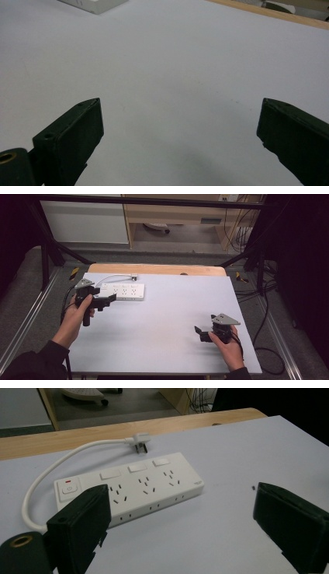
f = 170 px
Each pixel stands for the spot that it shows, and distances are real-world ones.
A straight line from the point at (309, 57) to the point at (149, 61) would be 21.5 centimetres long.
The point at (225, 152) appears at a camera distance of 14.0 centimetres.
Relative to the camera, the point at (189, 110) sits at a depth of 16.8 centimetres.
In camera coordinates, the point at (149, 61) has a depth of 21.9 centimetres.
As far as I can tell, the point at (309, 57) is 22.6 centimetres from the camera.
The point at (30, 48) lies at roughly 23.9 centimetres from the camera.
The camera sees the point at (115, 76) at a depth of 20.0 centimetres.
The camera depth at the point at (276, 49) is 23.9 centimetres.
